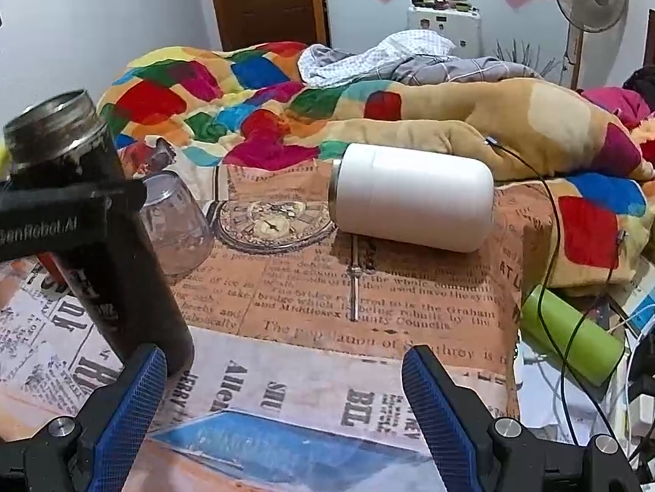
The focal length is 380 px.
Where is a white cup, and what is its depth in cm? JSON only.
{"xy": [414, 206], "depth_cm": 29.2}
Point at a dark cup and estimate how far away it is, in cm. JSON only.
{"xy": [135, 299], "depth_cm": 21.9}
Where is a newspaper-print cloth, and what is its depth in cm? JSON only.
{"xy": [303, 388], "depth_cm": 26.2}
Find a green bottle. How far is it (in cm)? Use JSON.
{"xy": [571, 340], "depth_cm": 35.3}
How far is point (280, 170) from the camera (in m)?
0.615
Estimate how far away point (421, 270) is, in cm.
31.9
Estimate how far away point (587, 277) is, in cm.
41.1
